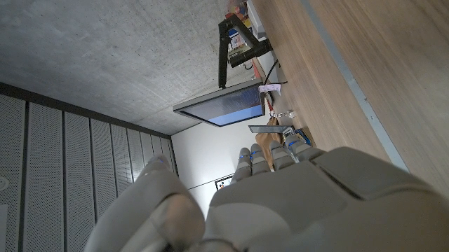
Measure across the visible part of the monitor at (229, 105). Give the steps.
True size ≈ 35.6 cm
Endpoints: (191, 117), (263, 95)
Apparent size = √((263 - 191)² + (117 - 95)²) = 75 px
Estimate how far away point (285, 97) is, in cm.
75.3
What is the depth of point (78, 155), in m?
1.264
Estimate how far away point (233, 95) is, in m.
0.615
